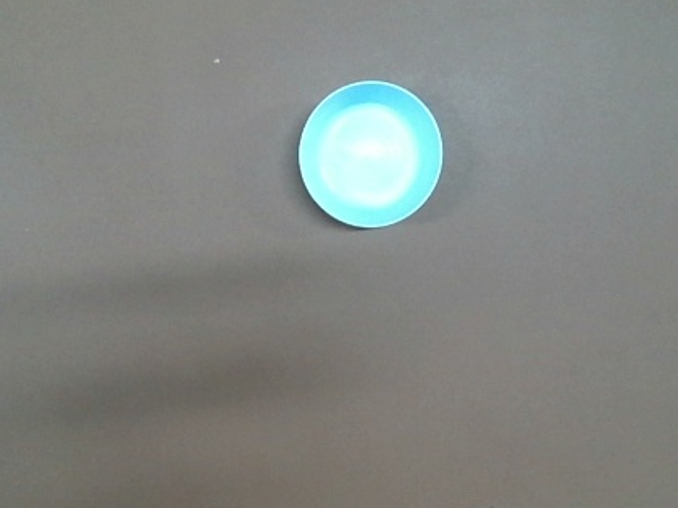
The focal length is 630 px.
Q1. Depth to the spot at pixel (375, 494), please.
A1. The depth is 60.9 cm.

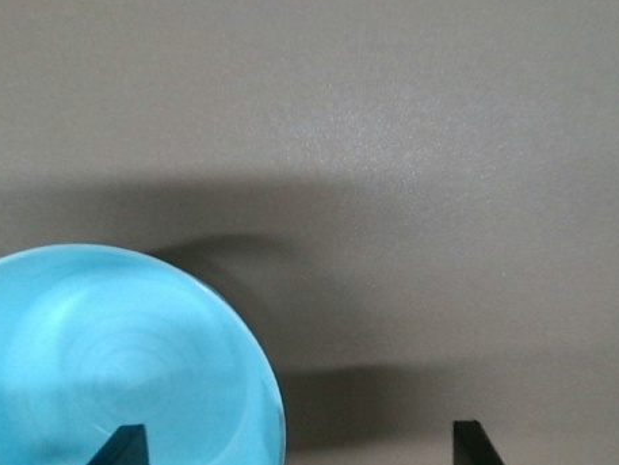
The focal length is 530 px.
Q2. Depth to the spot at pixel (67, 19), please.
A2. The depth is 19.6 cm.

